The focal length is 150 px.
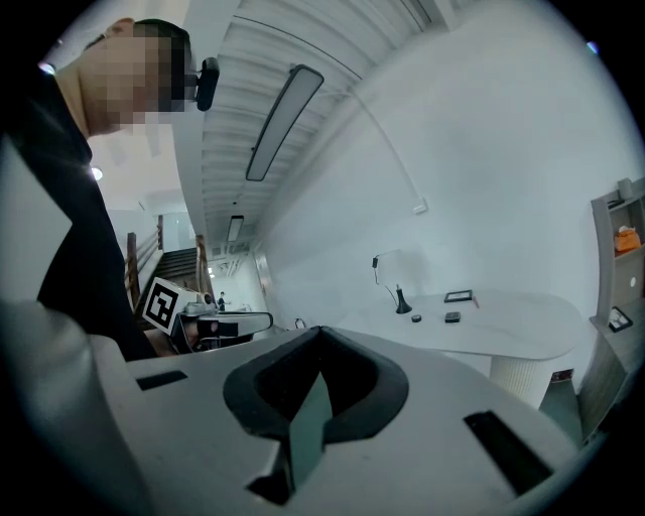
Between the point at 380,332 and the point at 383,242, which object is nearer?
the point at 380,332

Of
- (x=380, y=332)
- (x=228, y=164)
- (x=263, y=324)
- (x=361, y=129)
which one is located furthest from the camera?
(x=228, y=164)

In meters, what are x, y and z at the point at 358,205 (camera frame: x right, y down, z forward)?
(0.271, -0.390, 1.156)

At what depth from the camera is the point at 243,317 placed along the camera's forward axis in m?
0.192

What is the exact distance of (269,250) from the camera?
2690 millimetres

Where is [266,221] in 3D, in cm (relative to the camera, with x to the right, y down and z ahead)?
(-101.6, -59.2, 258.1)

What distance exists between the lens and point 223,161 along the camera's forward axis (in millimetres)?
1297

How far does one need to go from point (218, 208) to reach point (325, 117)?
6.304ft

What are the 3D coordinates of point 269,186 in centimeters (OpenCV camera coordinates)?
(-77.8, -97.0, 201.8)

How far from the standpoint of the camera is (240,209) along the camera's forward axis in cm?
227.2

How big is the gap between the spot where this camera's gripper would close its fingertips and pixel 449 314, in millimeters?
727

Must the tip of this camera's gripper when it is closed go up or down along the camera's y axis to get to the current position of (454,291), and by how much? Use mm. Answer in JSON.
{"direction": "down", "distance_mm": 165}

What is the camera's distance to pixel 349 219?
1.250m

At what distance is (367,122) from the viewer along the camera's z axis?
3.011 ft

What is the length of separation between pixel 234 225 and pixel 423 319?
251.4 cm

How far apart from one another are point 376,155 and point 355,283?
1037 millimetres

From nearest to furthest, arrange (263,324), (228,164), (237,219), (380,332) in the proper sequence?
(263,324)
(380,332)
(228,164)
(237,219)

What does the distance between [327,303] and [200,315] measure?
1.592m

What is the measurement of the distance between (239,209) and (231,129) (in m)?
1.434

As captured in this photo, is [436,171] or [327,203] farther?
[327,203]

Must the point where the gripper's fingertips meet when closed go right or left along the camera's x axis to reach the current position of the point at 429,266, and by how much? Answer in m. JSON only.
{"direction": "right", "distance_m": 0.656}

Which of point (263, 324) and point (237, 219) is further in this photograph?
point (237, 219)

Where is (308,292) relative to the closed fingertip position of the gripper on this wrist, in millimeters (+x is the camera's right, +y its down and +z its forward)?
(-186, 438, 1812)

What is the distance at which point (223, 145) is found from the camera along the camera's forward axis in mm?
1116

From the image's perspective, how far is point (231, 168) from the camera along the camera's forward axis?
1.435 m

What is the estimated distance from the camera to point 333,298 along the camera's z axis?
5.211 ft

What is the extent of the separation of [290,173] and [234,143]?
2.516 ft
